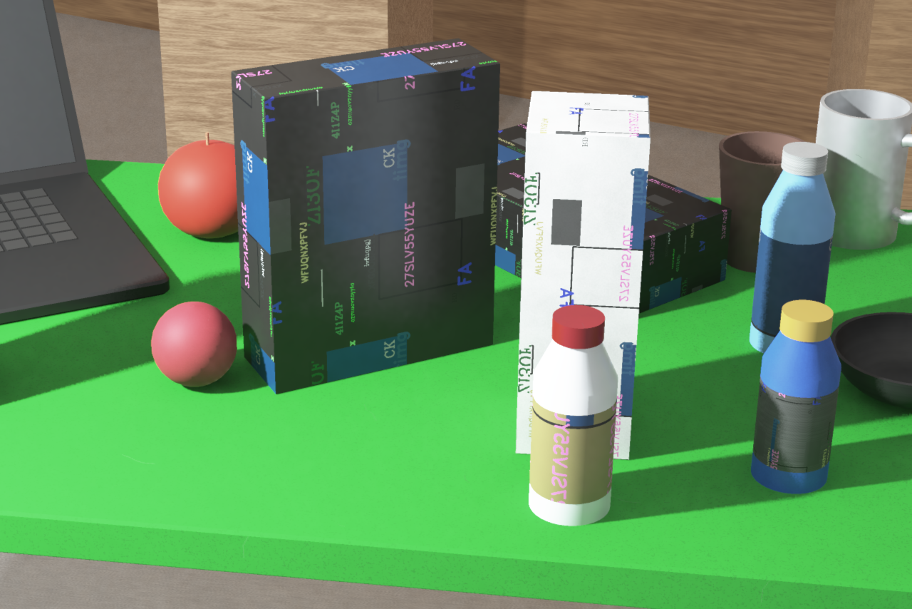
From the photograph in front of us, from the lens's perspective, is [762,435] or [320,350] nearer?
[762,435]

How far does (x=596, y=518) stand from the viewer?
40.36 inches

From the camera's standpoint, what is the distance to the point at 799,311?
102.7 cm

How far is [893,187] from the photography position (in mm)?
1366

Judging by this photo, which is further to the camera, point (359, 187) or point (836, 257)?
point (836, 257)

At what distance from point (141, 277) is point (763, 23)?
2775 mm

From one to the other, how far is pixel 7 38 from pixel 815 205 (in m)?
0.702

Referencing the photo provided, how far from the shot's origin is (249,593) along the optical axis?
237.2 cm

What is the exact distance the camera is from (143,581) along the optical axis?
2394 mm

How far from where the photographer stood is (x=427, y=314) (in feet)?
3.898

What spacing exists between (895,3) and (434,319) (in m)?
1.596

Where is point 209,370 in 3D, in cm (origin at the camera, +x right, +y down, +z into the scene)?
(-16.2, 4.3, 114.1)

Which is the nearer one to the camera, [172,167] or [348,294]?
[348,294]

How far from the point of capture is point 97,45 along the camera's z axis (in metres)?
4.519

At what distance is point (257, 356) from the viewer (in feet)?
3.859

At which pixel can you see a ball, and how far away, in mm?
(194,344), 1132 mm

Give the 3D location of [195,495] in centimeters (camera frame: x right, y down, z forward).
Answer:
(-15.7, 11.5, 104.6)

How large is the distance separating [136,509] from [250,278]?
19.5 centimetres
